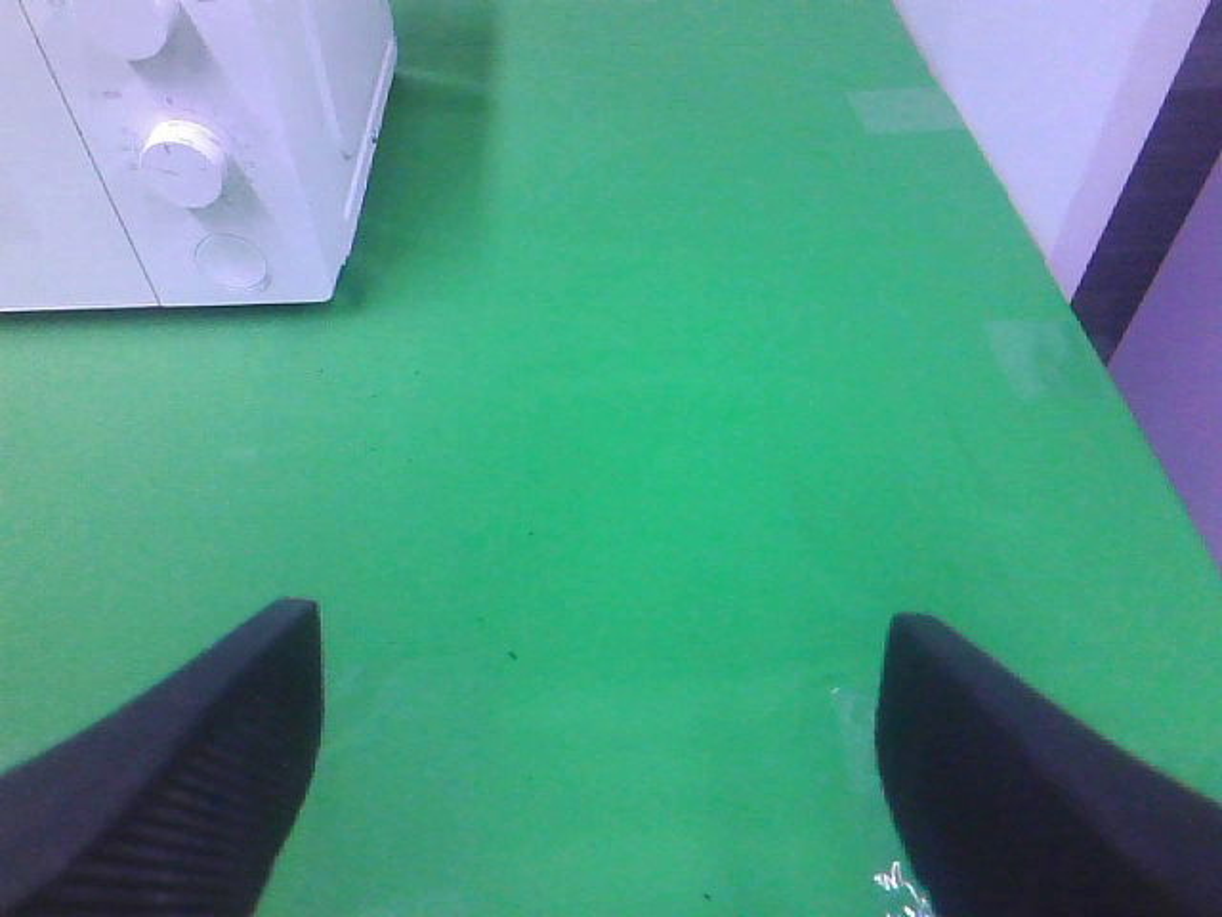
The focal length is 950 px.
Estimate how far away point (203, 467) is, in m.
0.458
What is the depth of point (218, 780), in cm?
8.6
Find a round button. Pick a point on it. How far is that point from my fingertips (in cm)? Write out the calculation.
Where the fingertips would meet: at (613, 672), depth ≈ 12.0 cm
Round button: at (184, 161), depth ≈ 42.9 cm
Forward = object depth - fingertip depth = 42.9 - 12.0 = 30.9 cm
Right of the fingertips ≈ -19.1 cm
Down from the fingertips ≈ -14.8 cm
Distance = √(forward² + right² + down²) = √(30.9² + (-19.1)² + (-14.8)²) = 39.2 cm
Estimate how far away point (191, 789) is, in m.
0.080
